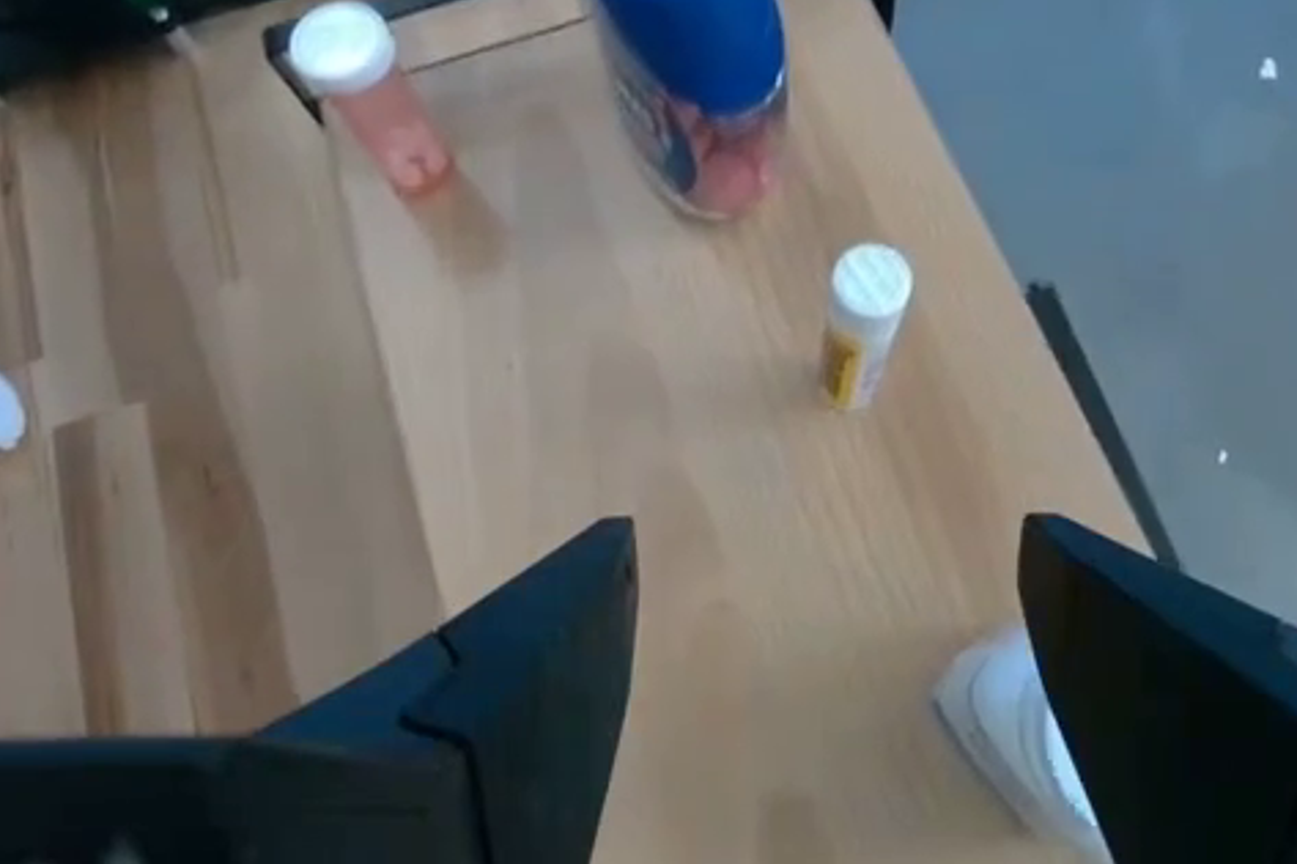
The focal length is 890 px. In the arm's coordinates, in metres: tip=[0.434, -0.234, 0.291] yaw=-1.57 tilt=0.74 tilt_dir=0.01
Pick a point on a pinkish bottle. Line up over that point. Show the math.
Pinkish bottle: at (341, 39)
Going straight down, the gripper lands at: (803, 661)
Error right in the image ≈ -0.125 m
Error up in the image ≈ 0.156 m
Image right, in the arm's axes = (cos(yaw), sin(yaw)) = (cos(-1.57), sin(-1.57)) = (0.001, -1.000)
Image up, in the arm's axes = (-sin(yaw), cos(yaw)) = (1.000, 0.001)
Move = error right × image right + error up × image up = -0.125 × (0.001, -1.000) + 0.156 × (1.000, 0.001) = (0.156, 0.125) m
New position = tip + move = (0.434, -0.234) + (0.156, 0.125) = (0.590, -0.109) m
Distance to move = √(0.156² + 0.125²) = 0.200 m
Lined up before moving (within 0.02 m)? 0.200 ≥ 0.02, so no
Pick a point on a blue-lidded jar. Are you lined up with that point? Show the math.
Blue-lidded jar: at (689, 15)
Going straight down, the gripper lands at: (803, 661)
Error right in the image ≈ -0.027 m
Error up in the image ≈ 0.138 m
Image right, in the arm's axes = (cos(yaw), sin(yaw)) = (cos(-1.57), sin(-1.57)) = (0.001, -1.000)
Image up, in the arm's axes = (-sin(yaw), cos(yaw)) = (1.000, 0.001)
Move = error right × image right + error up × image up = -0.027 × (0.001, -1.000) + 0.138 × (1.000, 0.001) = (0.138, 0.027) m
New position = tip + move = (0.434, -0.234) + (0.138, 0.027) = (0.572, -0.207) m
Distance to move = √(0.138² + 0.027²) = 0.141 m
Lined up (within 0.02 m)? 0.141 ≥ 0.02, so no
